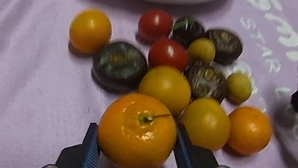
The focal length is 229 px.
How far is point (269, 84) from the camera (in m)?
0.202
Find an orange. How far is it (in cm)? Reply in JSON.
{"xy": [137, 132], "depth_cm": 9.8}
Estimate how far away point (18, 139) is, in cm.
13.6
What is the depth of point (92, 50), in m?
0.181
